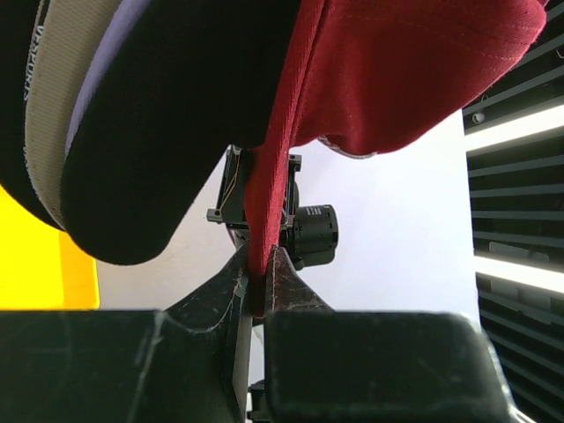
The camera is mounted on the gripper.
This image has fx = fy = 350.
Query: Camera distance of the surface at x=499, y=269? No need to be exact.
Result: It's about 2.30 m away.
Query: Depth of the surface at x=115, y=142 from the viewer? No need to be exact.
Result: 0.12 m from the camera.
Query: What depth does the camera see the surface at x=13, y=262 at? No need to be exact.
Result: Estimated at 0.52 m.
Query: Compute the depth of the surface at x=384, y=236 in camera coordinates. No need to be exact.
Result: The depth is 0.84 m.
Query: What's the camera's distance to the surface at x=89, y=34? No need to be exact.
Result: Somewhere near 0.10 m.
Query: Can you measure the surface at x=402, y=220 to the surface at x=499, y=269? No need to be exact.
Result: I get 1.92 m.
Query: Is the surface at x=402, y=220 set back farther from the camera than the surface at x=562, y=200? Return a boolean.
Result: False
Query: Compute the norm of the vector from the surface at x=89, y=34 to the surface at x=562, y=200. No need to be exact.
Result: Estimated: 2.39 m.
